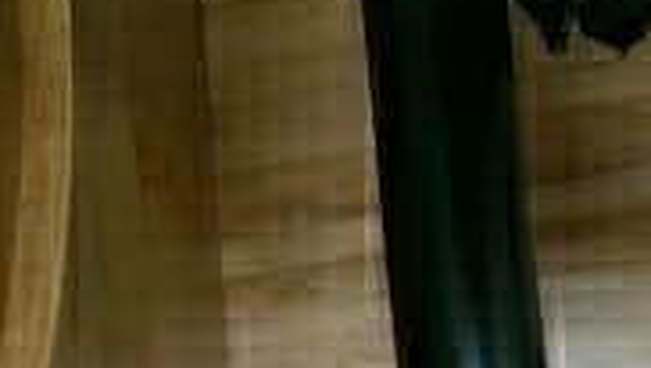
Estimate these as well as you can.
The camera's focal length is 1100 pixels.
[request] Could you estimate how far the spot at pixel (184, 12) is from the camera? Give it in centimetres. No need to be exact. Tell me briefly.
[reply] Somewhere near 22 centimeters.
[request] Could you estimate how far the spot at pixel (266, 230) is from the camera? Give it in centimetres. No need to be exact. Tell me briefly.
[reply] Somewhere near 22 centimeters.
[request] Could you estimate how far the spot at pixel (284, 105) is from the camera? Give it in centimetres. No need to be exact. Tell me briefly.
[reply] Somewhere near 23 centimeters.
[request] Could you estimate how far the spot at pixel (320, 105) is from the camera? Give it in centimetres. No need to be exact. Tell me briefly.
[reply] Somewhere near 22 centimeters.
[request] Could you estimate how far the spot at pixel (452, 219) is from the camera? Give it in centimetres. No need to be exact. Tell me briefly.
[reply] Somewhere near 16 centimeters.
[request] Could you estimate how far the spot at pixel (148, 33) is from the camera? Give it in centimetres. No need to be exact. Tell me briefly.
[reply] Somewhere near 19 centimeters.
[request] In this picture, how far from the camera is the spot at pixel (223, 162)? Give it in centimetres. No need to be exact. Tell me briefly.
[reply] Roughly 23 centimeters.
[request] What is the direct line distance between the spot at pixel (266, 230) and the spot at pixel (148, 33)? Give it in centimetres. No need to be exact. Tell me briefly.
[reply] Roughly 5 centimeters in a straight line.
